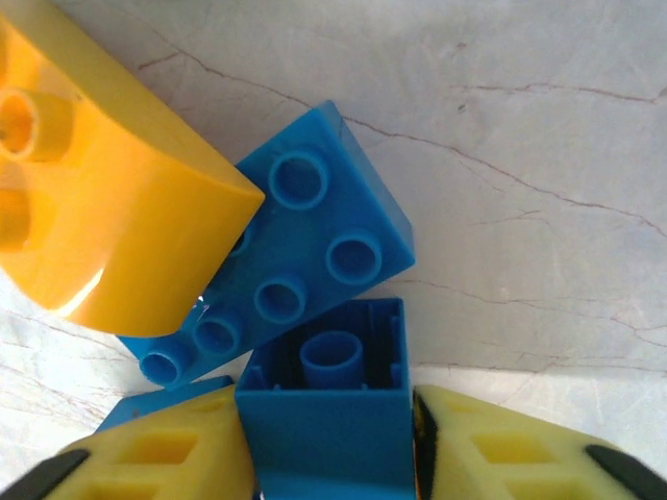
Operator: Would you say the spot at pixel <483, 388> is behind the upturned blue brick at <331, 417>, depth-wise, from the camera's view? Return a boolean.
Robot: True
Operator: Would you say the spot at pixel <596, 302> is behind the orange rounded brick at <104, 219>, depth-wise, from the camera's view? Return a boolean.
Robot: True
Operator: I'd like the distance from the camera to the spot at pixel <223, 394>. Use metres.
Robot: Depth: 0.084 metres.
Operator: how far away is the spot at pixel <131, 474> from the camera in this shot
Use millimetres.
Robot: 58 millimetres from the camera.
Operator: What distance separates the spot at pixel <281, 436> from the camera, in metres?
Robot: Around 0.079 metres.
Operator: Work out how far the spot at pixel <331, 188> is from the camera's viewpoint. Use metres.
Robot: The depth is 0.068 metres.
